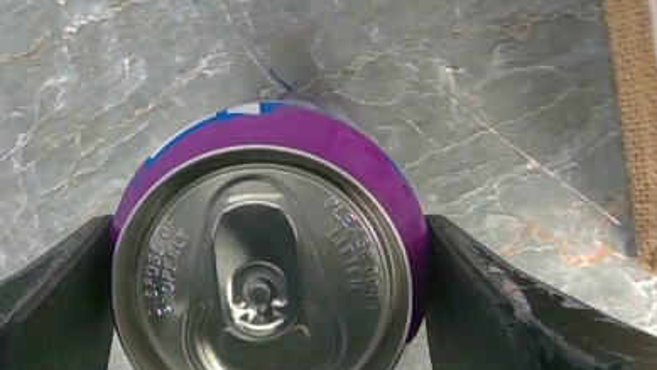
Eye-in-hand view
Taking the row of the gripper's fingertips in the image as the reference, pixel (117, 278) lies below it.
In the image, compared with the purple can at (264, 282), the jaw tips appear higher.
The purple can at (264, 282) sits 3.4 cm from the gripper's fingertips.
